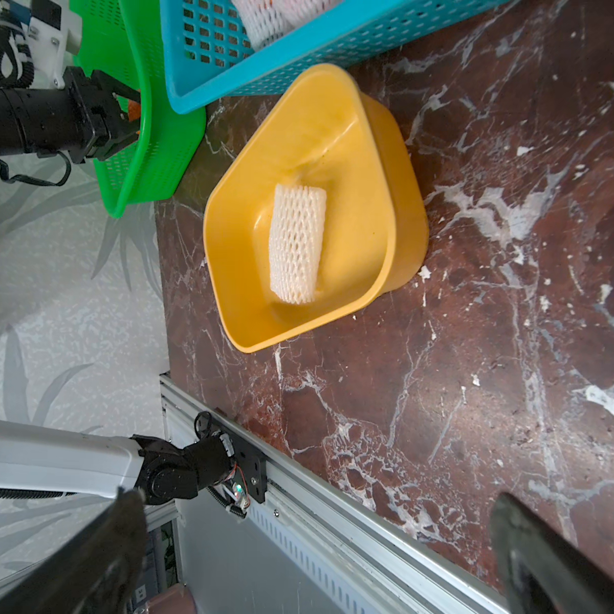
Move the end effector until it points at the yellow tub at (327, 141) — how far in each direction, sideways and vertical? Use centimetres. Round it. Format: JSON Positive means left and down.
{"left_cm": -1, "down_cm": -7}
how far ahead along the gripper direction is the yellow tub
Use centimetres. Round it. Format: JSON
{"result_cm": 28}
